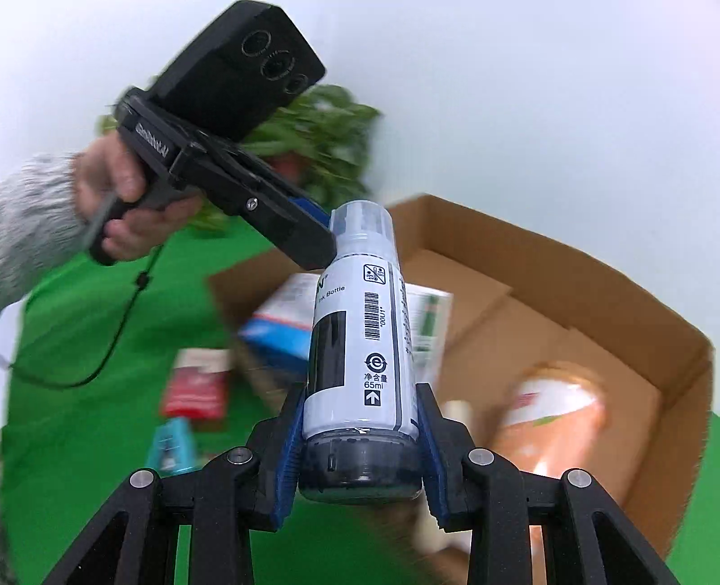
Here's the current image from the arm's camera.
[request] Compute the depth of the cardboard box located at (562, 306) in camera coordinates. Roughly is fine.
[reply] The estimated depth of the cardboard box located at (562, 306) from the camera is 33 cm.
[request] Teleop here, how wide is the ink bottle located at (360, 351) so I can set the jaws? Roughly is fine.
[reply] A gripper closing on the ink bottle located at (360, 351) needs an opening of about 4 cm.
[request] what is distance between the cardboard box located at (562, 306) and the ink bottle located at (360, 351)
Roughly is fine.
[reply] The straight-line distance between the cardboard box located at (562, 306) and the ink bottle located at (360, 351) is 38 cm.
